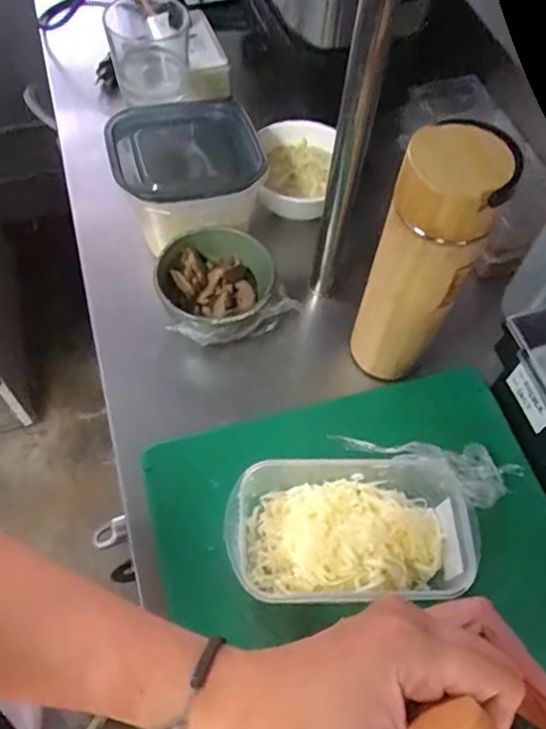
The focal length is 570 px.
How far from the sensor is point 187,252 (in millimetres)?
533

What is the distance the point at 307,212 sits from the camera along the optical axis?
1.911ft

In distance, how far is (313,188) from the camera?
1.993ft

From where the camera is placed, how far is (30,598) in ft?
0.818

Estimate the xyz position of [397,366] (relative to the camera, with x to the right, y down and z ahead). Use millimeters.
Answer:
(110, 2, 503)

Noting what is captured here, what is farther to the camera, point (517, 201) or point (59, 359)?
point (59, 359)

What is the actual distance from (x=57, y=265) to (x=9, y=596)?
165.7 cm

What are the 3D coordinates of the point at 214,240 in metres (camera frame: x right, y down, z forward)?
(-0.056, -0.119, 0.548)

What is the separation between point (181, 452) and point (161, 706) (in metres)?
0.239

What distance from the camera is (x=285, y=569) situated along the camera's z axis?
39.7 cm

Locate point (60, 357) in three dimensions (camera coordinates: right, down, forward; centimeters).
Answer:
(-60.5, -2.1, 161.8)

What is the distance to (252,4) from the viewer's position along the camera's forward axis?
72.2cm

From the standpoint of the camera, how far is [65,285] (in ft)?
5.990

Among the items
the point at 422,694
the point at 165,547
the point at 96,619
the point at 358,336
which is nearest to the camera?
the point at 422,694

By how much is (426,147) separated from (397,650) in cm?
27.8

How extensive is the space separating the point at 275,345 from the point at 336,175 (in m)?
0.168

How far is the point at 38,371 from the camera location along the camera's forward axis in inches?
64.08

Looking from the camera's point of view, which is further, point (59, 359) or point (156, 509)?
point (59, 359)

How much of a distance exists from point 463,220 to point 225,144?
0.968 ft

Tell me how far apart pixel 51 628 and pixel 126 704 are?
0.148ft

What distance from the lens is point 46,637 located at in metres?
0.237

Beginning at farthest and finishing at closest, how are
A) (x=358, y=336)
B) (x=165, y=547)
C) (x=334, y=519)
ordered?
(x=358, y=336) > (x=165, y=547) > (x=334, y=519)

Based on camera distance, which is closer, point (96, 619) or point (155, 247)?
point (96, 619)
